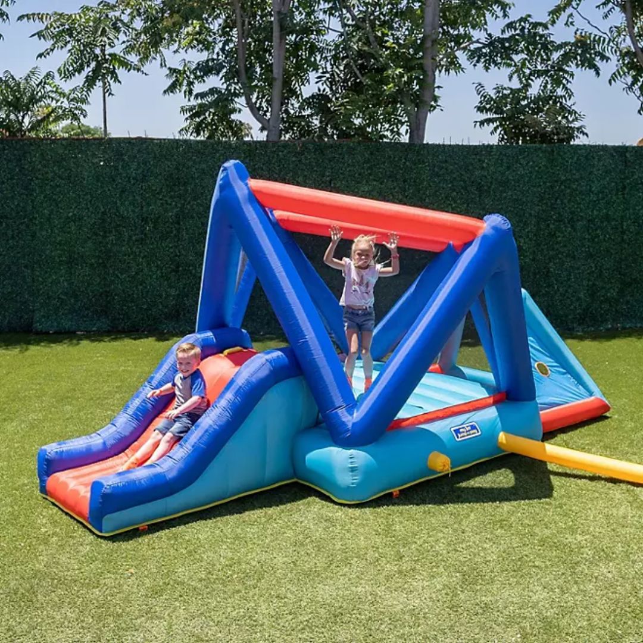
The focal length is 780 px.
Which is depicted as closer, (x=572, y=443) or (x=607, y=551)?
(x=607, y=551)

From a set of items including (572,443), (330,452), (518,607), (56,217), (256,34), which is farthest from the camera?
(256,34)

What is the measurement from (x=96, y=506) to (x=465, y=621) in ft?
7.46

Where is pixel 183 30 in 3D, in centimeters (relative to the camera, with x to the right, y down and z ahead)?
(-242, -510, 1372)

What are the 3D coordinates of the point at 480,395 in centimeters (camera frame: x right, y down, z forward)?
(137, 64, 676)

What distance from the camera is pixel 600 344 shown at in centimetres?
1134

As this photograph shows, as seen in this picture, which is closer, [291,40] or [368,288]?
[368,288]

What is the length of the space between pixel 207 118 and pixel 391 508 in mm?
10535

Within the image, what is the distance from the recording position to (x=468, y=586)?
4.24 metres

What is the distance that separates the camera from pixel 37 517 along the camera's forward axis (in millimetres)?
5129

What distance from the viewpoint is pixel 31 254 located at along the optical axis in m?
11.8

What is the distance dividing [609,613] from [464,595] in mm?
723

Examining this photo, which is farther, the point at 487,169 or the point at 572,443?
the point at 487,169

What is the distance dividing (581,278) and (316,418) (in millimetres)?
8004

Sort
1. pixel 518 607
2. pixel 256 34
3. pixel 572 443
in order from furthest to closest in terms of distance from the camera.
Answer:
1. pixel 256 34
2. pixel 572 443
3. pixel 518 607

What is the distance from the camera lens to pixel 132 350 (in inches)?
424

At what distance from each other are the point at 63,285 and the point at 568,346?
296 inches

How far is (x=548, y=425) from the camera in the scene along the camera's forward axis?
689 centimetres

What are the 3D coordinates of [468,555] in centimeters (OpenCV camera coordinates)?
(87, 138, 461)

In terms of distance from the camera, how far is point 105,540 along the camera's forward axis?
15.6 ft

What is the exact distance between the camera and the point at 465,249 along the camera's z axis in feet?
18.7

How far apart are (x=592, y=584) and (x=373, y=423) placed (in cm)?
173

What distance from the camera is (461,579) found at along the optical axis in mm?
4316
